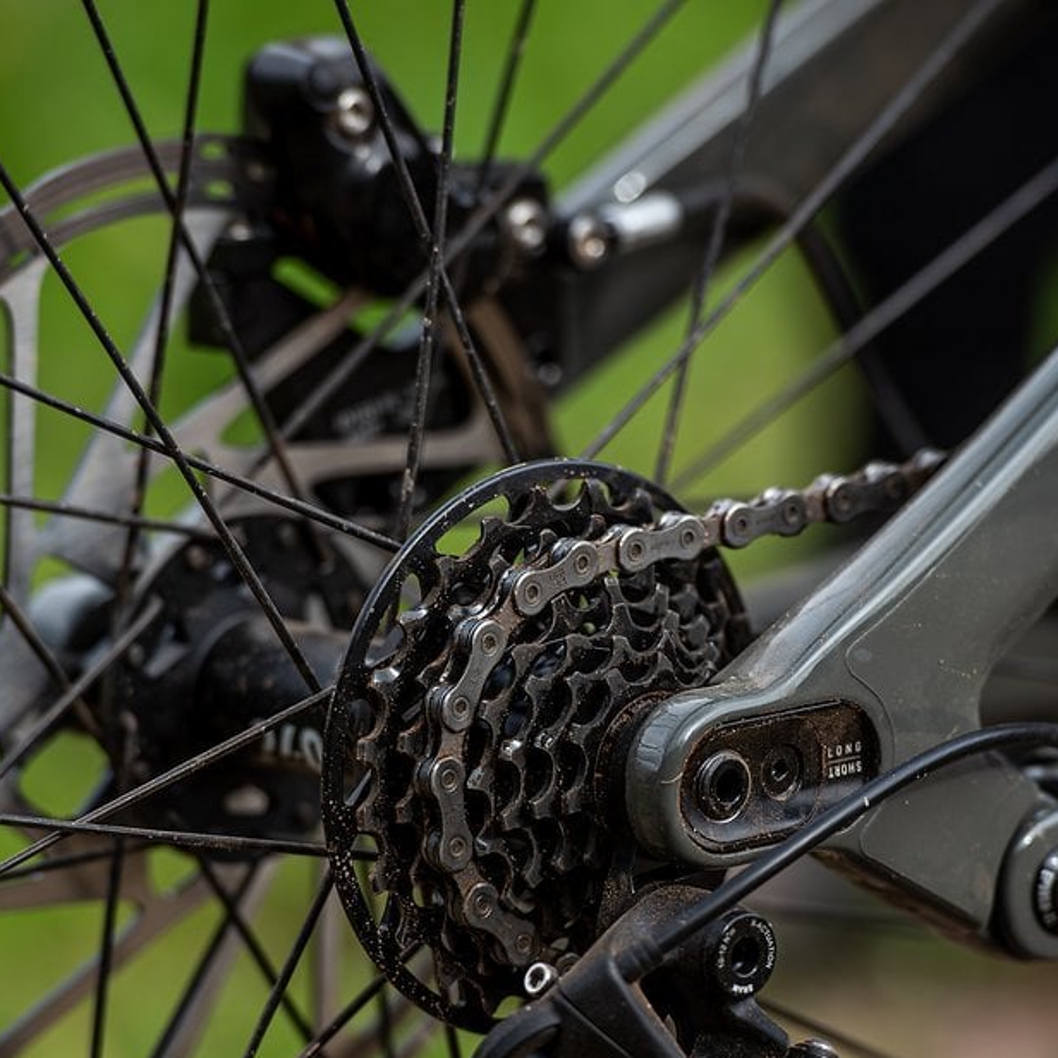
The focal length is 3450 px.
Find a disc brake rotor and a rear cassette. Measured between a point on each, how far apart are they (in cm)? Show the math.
Disc brake rotor: at (38, 747), depth ≈ 67.4 cm
Rear cassette: at (505, 729), depth ≈ 56.9 cm
Offset across the image ≈ 9.3 cm
Depth offset = 67.4 - 56.9 = 10.5 cm
Straight-line distance = √(offset across the image² + depth offset²) = √(9.3² + 10.5²) = 14.0 cm
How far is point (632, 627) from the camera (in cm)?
58.1
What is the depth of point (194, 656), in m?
0.656
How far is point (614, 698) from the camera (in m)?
0.577
